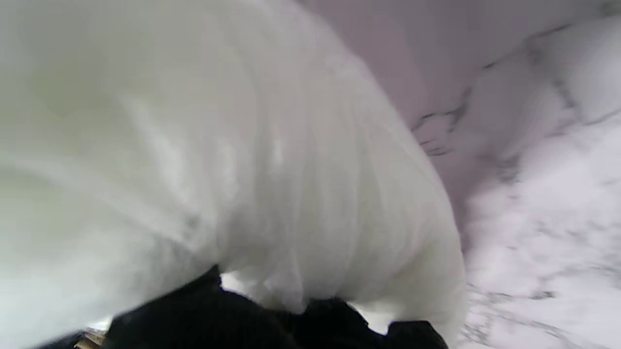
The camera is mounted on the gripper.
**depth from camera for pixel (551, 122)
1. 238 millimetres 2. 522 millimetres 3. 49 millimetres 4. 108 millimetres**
4

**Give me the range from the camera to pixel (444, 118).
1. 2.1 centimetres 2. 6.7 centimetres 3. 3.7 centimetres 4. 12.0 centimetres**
4

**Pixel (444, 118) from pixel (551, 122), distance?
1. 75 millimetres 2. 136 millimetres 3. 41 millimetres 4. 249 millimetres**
3

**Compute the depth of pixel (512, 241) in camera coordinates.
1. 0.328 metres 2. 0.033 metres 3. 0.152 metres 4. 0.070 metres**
3

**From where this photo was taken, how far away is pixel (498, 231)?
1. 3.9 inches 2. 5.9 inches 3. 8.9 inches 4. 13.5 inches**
2

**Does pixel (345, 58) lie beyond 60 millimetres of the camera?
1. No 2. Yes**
2

